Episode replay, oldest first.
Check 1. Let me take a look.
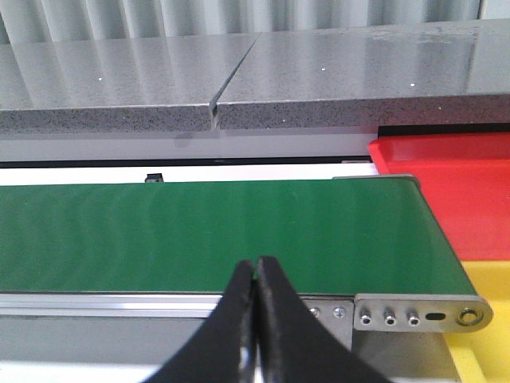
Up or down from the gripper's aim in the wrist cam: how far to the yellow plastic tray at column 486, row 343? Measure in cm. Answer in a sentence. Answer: In the wrist camera image, the vertical offset of the yellow plastic tray at column 486, row 343 from the gripper's pointing line is 14.2 centimeters down.
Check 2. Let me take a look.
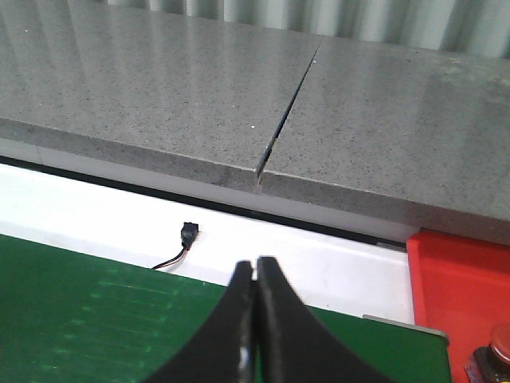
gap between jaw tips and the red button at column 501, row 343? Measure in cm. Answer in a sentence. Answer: The Euclidean distance from the gripper fingertips to the red button at column 501, row 343 is 34.9 centimeters.
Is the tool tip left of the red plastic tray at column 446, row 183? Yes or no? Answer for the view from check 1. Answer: Yes
